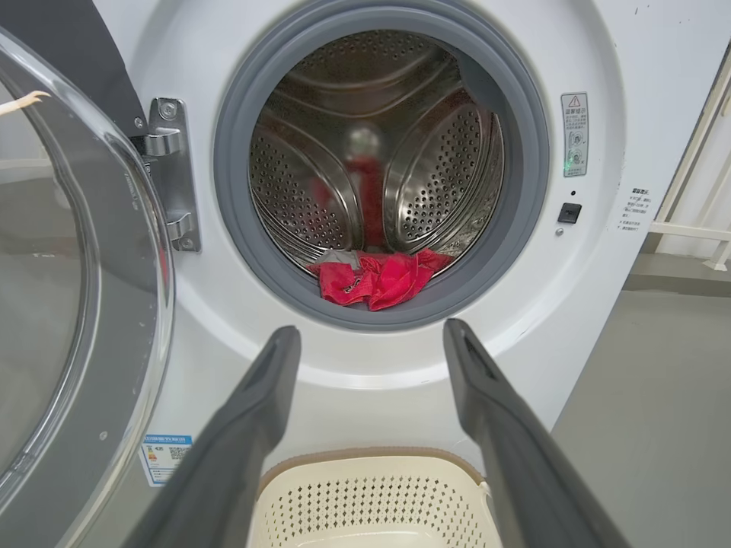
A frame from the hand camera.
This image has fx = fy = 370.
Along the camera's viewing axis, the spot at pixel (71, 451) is 25.8cm out.
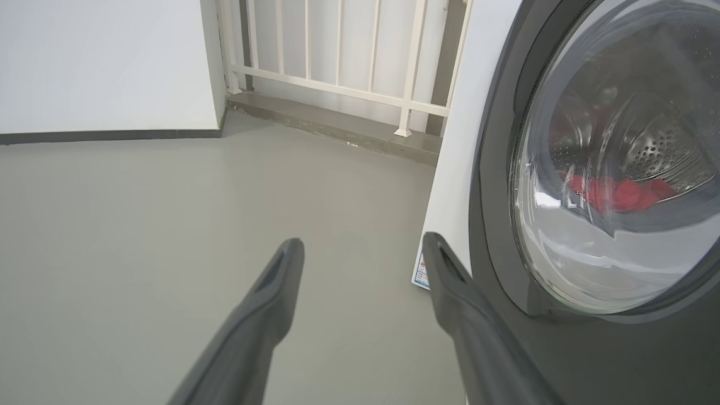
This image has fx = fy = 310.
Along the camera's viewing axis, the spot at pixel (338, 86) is 136.6cm out.
